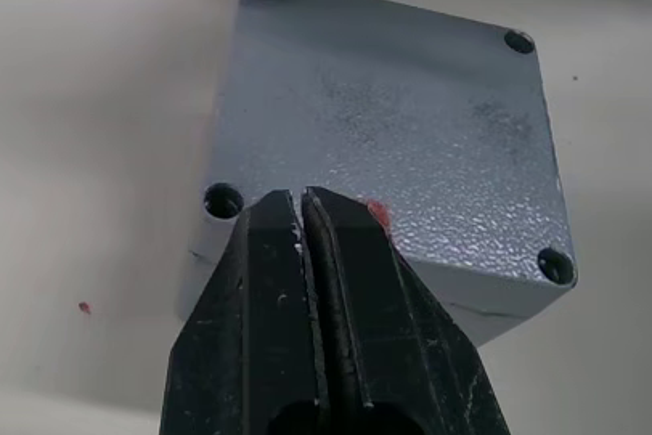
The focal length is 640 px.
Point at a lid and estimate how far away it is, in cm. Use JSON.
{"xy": [399, 137], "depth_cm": 13.2}
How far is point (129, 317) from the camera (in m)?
0.160
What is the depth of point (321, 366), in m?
0.064
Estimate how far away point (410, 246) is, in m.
0.116
